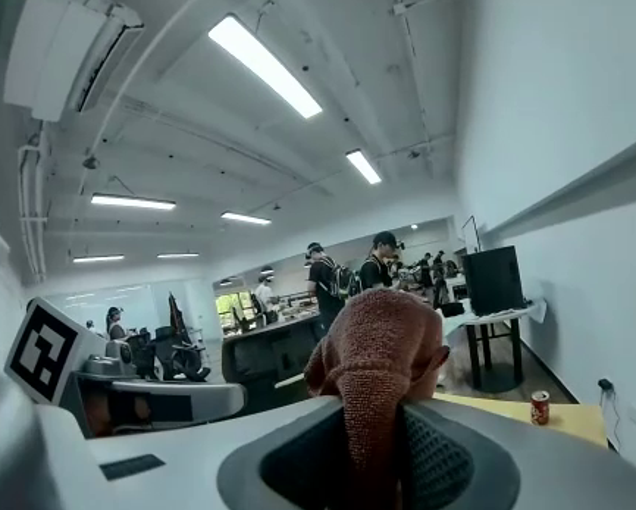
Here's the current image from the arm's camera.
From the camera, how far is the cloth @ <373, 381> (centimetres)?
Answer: 9
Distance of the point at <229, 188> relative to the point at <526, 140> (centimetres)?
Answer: 491
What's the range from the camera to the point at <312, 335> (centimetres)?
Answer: 70
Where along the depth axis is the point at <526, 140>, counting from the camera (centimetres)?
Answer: 96
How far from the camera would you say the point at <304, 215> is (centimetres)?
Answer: 582
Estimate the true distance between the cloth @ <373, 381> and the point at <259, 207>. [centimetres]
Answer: 574
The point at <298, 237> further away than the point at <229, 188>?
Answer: yes
